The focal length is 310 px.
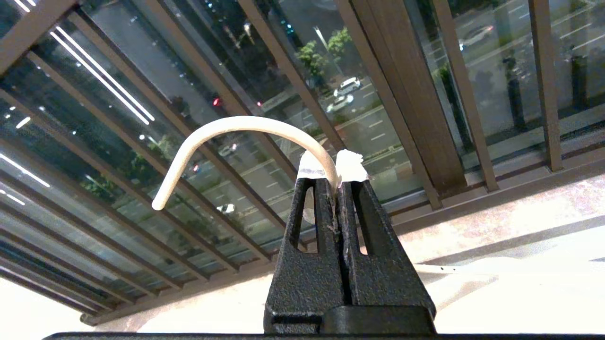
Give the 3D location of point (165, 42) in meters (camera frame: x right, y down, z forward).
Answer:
(-0.254, -0.232, 0.556)

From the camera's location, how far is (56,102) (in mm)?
661

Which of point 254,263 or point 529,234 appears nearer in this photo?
point 529,234

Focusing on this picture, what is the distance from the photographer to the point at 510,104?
588 mm

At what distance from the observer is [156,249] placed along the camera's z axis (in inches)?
39.78

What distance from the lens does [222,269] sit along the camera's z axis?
1.081 m

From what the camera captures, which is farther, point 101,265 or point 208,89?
point 101,265

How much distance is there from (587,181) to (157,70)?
0.865 metres

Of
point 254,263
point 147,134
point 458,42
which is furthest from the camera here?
point 254,263

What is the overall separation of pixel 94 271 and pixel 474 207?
131.4 cm

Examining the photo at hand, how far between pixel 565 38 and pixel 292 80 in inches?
18.03

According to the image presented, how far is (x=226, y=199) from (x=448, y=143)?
1.897 ft

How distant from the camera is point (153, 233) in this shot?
97.7 cm

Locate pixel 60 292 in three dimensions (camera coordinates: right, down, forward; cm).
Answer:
(-100.4, 50.3, 124.6)

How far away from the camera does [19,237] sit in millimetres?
1021

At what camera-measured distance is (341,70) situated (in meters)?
0.563

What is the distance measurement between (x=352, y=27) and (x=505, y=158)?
1.476 ft

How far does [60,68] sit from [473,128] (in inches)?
32.47

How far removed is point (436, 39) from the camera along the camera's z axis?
50.8cm

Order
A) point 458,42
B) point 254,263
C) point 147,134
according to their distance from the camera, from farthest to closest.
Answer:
point 254,263
point 147,134
point 458,42

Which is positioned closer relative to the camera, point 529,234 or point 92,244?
point 529,234

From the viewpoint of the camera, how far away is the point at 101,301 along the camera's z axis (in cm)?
130.4

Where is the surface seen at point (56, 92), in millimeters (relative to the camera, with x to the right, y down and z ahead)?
(-525, -162, 642)
